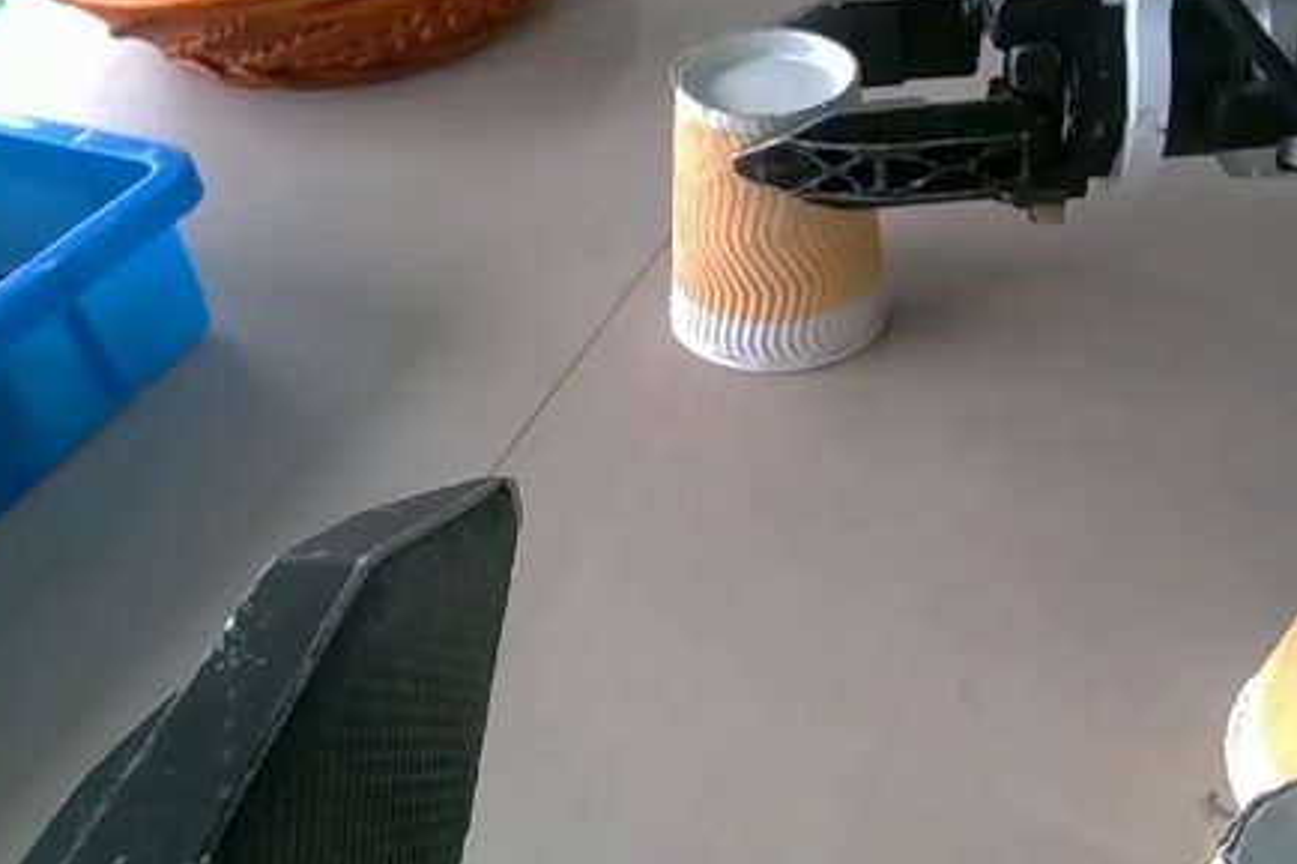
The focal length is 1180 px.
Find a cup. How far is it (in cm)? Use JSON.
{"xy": [778, 288], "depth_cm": 34.5}
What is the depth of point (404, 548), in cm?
7.9
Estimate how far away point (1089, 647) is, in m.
0.29
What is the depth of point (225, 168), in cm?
45.1
